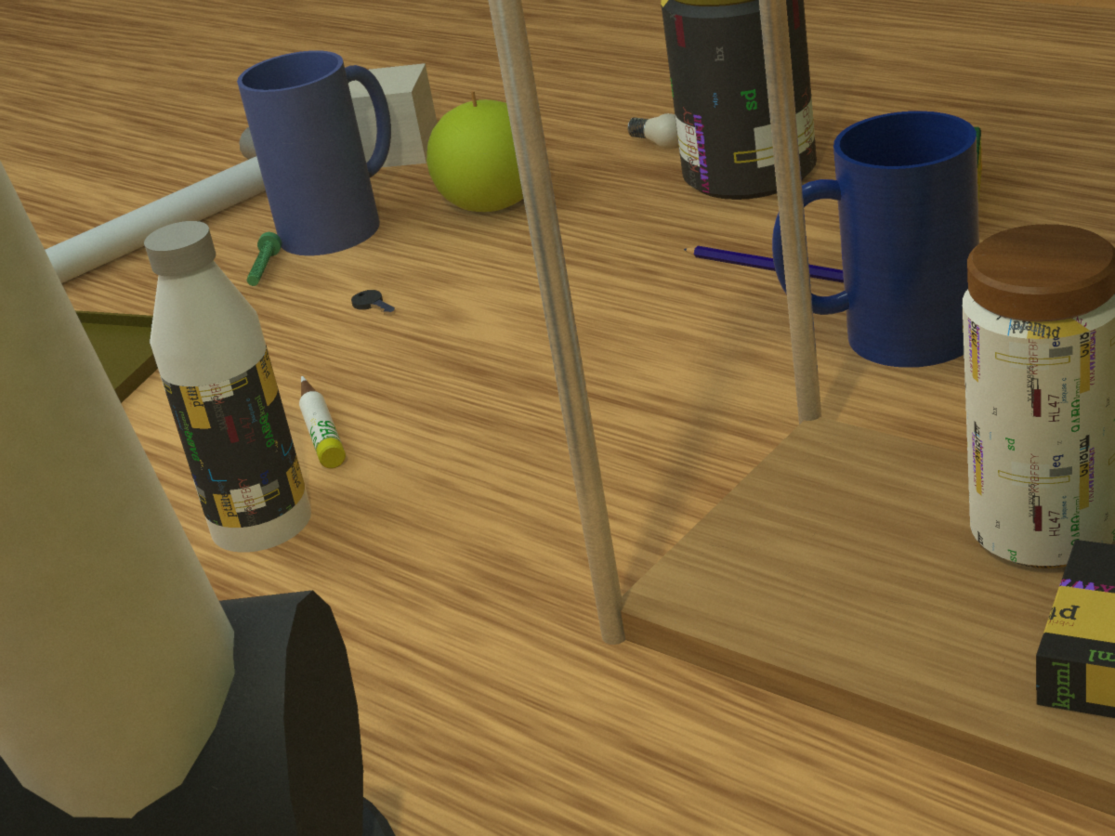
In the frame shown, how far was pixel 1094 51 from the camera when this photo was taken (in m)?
1.230

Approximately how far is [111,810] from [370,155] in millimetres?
780

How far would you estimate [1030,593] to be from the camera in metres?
0.717

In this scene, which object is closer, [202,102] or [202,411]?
[202,411]

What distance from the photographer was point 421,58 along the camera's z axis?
1.432 metres

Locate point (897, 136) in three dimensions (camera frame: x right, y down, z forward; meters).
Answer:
(0.178, -0.148, 0.913)

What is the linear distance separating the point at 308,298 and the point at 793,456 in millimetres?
384

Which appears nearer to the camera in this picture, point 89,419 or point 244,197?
point 89,419

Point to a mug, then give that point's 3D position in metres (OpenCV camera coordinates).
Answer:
(315, 149), at (-0.153, -0.170, 1.101)

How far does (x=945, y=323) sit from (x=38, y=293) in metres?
0.579

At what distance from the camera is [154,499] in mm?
487

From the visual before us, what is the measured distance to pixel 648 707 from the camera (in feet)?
2.353

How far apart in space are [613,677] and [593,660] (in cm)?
1.5

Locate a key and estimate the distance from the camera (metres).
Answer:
[372,302], 1.061 metres

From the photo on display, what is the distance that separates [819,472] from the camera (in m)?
0.814

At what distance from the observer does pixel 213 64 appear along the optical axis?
1.501 m

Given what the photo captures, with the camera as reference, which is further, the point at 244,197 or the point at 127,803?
the point at 244,197

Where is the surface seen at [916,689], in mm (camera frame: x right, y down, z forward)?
(140, 106, 678)

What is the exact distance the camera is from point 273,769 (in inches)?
20.72
